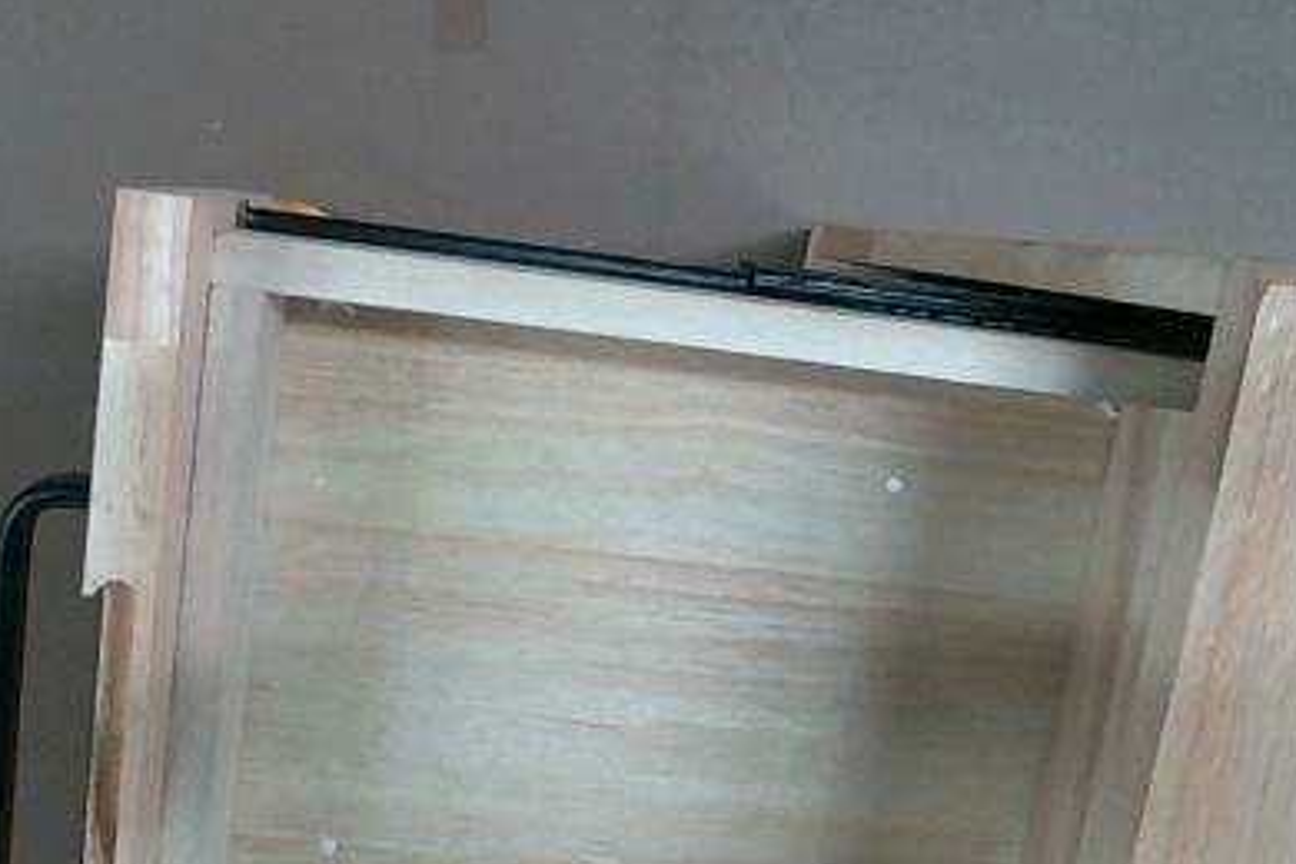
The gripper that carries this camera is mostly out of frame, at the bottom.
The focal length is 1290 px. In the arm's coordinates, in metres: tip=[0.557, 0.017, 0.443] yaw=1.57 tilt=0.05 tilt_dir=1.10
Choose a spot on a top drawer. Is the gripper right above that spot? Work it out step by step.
Top drawer: at (633, 676)
Where the gripper would land: (394, 459)
Gap right in the picture ≈ 0.074 m
Gap up in the picture ≈ -0.073 m
Picture right, in the arm's axes = (cos(yaw), sin(yaw)) = (cos(1.57), sin(1.57)) = (0.001, 1.000)
Picture up, in the arm's axes = (-sin(yaw), cos(yaw)) = (-1.000, 0.001)
Move = gap right × picture right + gap up × picture up = 0.074 × (0.001, 1.000) + (-0.073) × (-1.000, 0.001) = (0.073, 0.074) m
New position = tip + move = (0.557, 0.017) + (0.073, 0.074) = (0.630, 0.091) m
Length of the move = √(0.073² + 0.074²) = 0.104 m
Lined up (within 0.02 m)? 0.104 ≥ 0.02, so no
